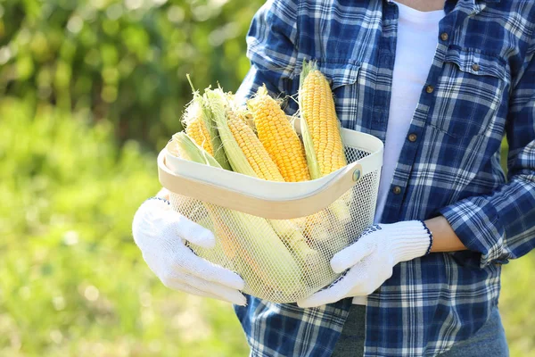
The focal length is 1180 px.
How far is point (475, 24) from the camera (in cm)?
155.0
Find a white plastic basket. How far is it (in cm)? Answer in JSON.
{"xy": [279, 214], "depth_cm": 134.1}
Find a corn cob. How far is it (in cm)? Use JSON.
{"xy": [263, 170], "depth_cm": 140.4}
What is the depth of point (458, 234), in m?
1.51
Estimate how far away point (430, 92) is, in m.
1.52
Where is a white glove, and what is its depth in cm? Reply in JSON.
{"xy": [372, 260], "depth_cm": 143.3}
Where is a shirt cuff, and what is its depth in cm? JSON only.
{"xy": [478, 228], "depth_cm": 151.6}
